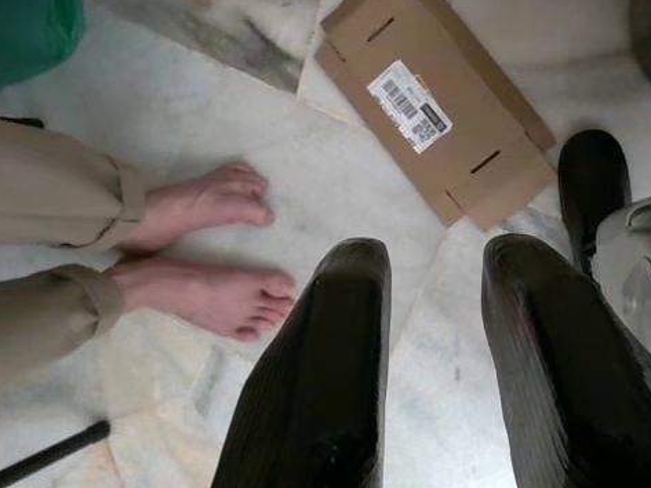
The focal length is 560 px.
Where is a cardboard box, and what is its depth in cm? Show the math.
Position in the image: (421, 79)
Edges: (383, 143), (490, 57)
Size in the image = sqrt((490 - 383)**2 + (143 - 57)**2) = 137 px
Real size ~ 14.9 cm
Distance = focal length * real size / size in the image = 560 * 14.9 / 137 = 60.9 cm
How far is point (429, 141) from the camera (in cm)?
61.8
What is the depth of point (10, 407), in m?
0.793
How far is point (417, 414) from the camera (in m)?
0.660
